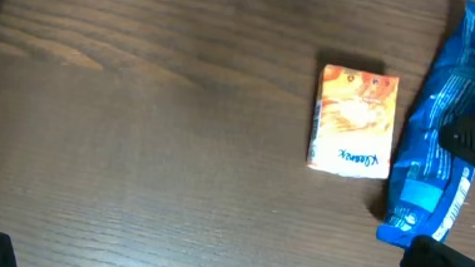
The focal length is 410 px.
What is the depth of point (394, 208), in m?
0.28
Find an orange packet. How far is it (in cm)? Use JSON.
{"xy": [355, 110], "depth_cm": 28.6}
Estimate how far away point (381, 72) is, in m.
0.32
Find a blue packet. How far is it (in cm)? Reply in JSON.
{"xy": [474, 67], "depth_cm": 29.3}
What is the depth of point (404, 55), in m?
0.33
